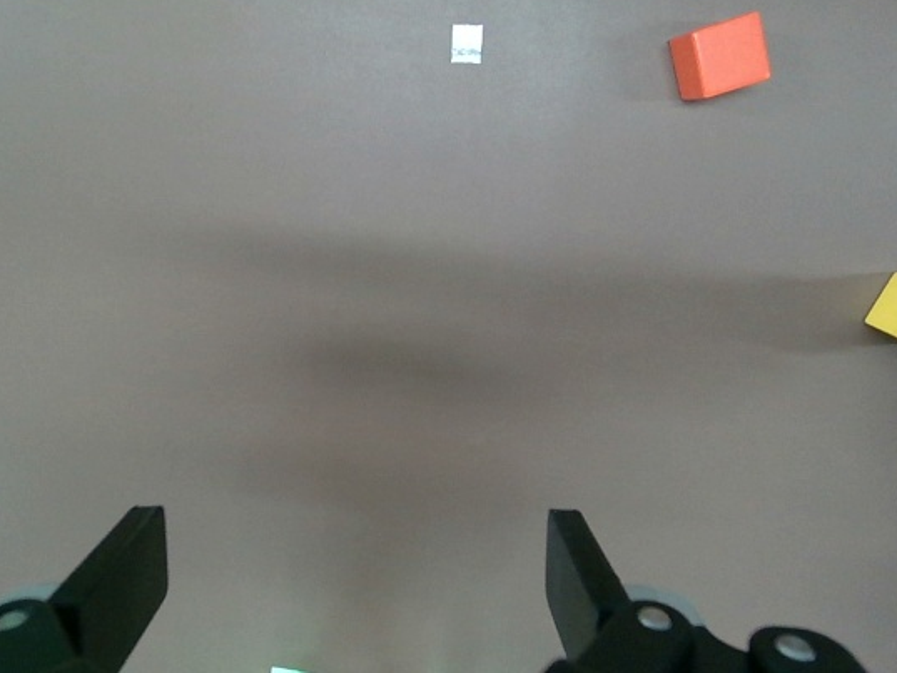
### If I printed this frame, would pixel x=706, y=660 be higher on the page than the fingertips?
No.

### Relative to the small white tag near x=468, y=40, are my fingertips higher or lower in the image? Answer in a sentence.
The fingertips are lower in the image.

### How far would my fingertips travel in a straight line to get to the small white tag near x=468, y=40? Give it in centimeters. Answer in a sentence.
The separation between the fingertips and the small white tag near x=468, y=40 measures 44.6 cm.

